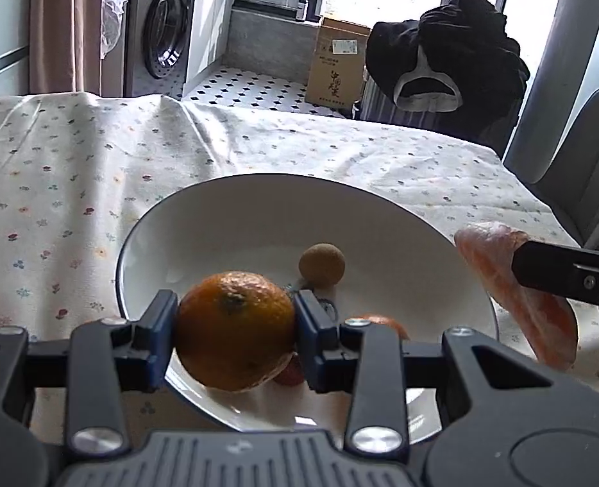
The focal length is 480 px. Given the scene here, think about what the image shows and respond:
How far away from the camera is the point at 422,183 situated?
1.480ft

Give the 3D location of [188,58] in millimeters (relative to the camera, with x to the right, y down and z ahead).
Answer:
(-512, -863, 2074)

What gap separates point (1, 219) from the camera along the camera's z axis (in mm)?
280

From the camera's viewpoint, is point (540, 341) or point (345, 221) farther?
point (345, 221)

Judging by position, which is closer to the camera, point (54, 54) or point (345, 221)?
point (345, 221)

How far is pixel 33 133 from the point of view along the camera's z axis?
37.7cm

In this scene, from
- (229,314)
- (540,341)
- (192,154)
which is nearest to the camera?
(229,314)

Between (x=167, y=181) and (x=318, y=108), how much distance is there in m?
2.217

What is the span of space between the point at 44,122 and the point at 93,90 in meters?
0.960

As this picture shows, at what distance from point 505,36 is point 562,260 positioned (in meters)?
1.184

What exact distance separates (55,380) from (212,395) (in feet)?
0.415

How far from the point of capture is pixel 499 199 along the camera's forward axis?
0.457 m

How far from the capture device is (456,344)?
9.4cm

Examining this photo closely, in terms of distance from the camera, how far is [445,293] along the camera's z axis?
0.286m

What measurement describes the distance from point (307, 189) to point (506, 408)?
0.884 ft

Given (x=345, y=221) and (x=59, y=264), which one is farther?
(x=345, y=221)

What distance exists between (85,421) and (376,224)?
27.7 cm

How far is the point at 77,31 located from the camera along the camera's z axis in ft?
3.474

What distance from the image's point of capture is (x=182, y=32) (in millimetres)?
1889

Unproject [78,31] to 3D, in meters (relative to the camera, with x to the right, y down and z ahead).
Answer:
(-0.574, -0.553, 1.066)

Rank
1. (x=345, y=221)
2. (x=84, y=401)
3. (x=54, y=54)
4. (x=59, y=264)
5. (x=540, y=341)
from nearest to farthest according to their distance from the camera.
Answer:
1. (x=84, y=401)
2. (x=540, y=341)
3. (x=59, y=264)
4. (x=345, y=221)
5. (x=54, y=54)

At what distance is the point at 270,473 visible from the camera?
57mm

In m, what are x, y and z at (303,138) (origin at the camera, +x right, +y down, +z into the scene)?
(0.004, -0.106, 0.476)
